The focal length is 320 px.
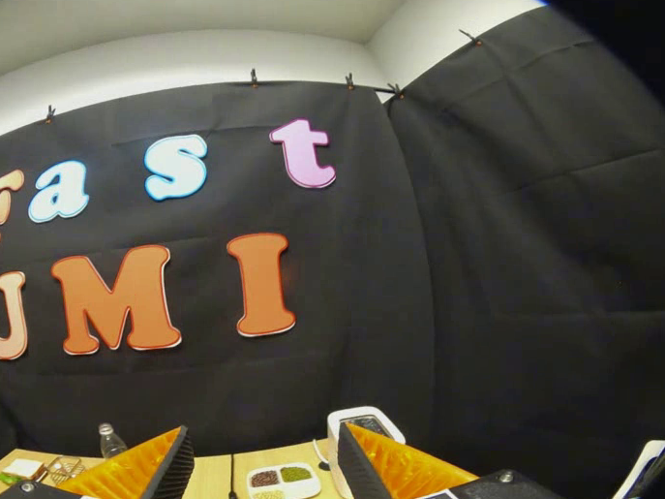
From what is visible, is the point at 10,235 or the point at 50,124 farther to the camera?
the point at 50,124

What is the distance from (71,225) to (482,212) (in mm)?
1190

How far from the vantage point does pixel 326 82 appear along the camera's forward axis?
1107 millimetres

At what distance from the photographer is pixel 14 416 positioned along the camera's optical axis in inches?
16.37

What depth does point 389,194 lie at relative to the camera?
1008 mm

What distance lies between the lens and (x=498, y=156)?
0.786 meters

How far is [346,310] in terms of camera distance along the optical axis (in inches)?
33.47

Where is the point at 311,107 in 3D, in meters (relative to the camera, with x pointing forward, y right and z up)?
(1.028, -0.045, 0.593)

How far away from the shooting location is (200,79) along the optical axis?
1021 mm

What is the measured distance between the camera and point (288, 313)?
0.794 meters

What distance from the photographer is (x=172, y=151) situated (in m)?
0.815

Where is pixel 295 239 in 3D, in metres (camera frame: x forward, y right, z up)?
(0.855, -0.100, 0.031)

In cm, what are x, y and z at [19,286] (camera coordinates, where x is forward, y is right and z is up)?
(54.4, -88.5, -7.7)

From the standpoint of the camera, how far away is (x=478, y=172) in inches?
33.49

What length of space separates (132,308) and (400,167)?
3.273ft

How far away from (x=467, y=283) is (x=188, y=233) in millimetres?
806

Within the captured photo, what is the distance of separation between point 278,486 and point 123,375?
512 mm

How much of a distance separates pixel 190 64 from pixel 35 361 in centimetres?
143.6

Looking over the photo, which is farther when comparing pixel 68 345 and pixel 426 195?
pixel 426 195

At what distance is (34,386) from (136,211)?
2.239 ft

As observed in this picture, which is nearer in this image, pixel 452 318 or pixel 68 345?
pixel 68 345
